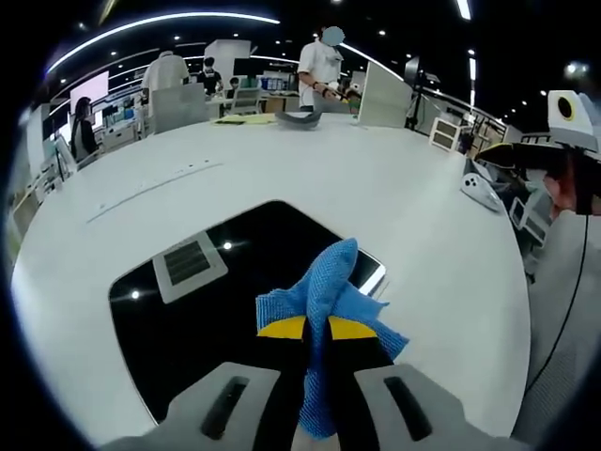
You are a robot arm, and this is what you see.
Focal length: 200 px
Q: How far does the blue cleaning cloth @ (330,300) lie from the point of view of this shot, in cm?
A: Estimated at 12.1 centimetres.
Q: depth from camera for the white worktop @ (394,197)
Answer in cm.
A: Close to 30.2 centimetres.
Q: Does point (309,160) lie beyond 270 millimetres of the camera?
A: Yes
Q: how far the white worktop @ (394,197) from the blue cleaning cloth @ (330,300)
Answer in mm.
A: Approximately 241 millimetres.
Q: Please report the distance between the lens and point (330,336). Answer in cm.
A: Roughly 8.7 centimetres.
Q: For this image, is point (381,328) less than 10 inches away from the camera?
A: Yes
